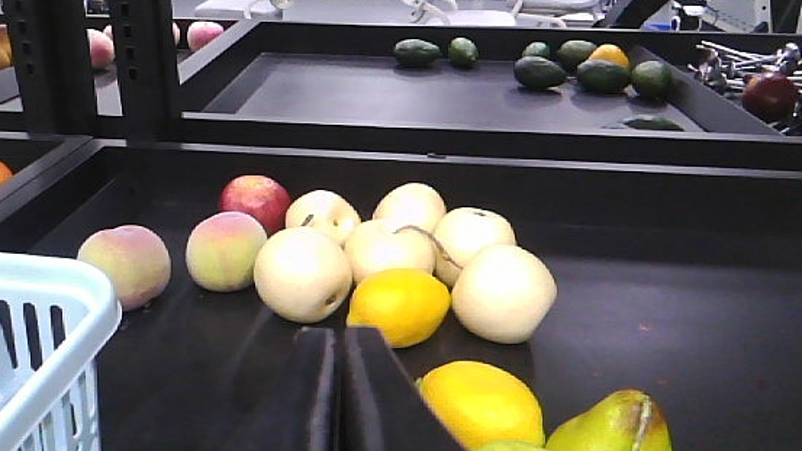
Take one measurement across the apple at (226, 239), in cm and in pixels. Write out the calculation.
Real size ≈ 7.7 cm
Opposite edges: (210, 289), (236, 212)
Size in pixels = √((236 - 210)² + (289 - 212)²) = 81 px
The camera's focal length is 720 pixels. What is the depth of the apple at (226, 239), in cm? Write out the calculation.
Depth = focal length · real size / size in pixels = 720 · 7.7 / 81 = 68.4 cm
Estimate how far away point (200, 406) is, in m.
0.537
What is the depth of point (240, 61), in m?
1.414
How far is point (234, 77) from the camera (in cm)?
137.2
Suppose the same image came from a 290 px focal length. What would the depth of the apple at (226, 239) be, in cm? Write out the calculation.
Depth = focal length · real size / size in pixels = 290 · 7.7 / 81 = 27.6 cm
